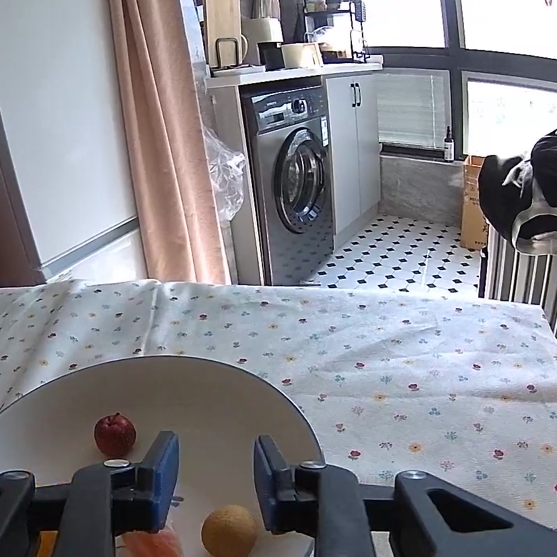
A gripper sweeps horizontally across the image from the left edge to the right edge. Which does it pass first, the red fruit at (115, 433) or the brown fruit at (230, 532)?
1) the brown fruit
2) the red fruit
2

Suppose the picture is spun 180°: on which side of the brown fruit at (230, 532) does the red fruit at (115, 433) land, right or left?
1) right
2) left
1

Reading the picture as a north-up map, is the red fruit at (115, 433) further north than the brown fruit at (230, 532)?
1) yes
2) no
1

